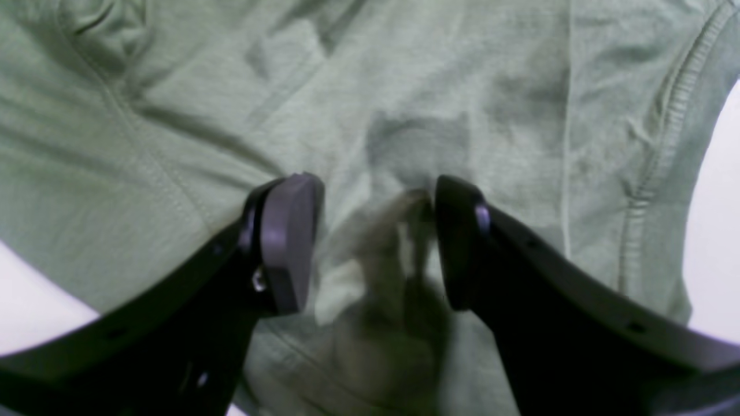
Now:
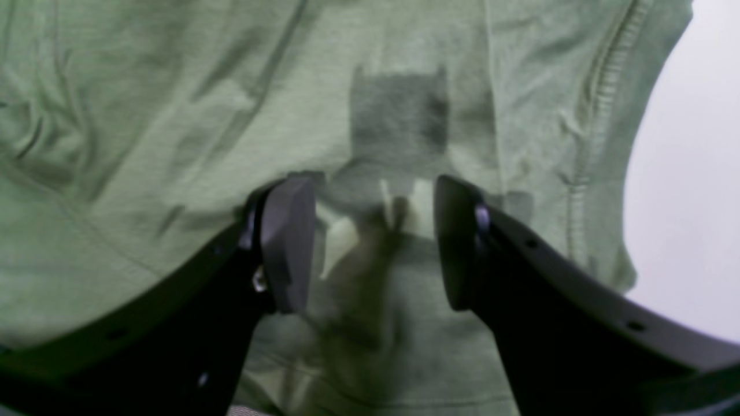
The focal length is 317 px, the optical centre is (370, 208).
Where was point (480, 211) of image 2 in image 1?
on the gripper
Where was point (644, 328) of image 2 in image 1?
on the gripper
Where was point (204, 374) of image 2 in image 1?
on the gripper
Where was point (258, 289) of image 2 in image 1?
on the gripper
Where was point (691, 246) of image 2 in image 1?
out of view
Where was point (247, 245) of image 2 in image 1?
on the gripper
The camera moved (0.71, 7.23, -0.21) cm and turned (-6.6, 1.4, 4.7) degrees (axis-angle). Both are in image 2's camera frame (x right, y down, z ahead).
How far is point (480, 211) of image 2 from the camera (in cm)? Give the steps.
Same point in image 1: it moves with the camera, so can't triangulate
Depth ≈ 8.4 cm
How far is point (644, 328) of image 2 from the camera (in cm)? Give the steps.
Same point in image 1: it moves with the camera, so can't triangulate
Depth ≈ 5.1 cm
